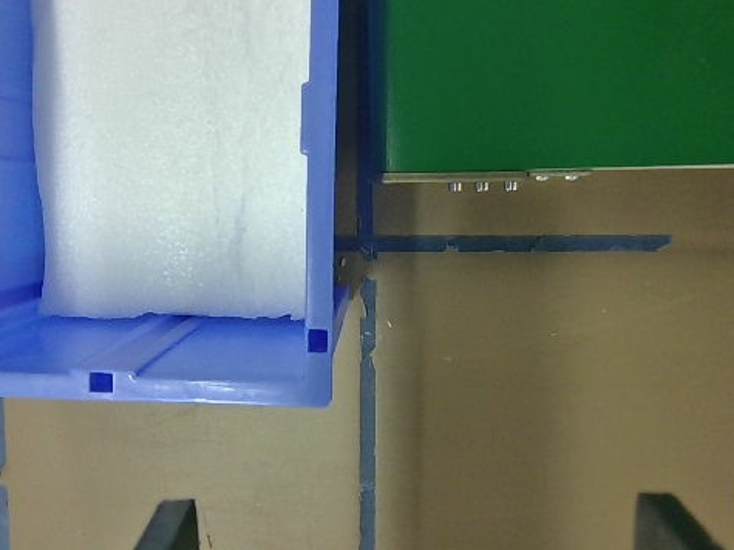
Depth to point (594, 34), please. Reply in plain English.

The camera is separated from point (594, 34) by 348 mm.

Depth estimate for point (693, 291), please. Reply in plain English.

The photo places point (693, 291) at a depth of 434 mm.

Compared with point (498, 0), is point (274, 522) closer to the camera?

no

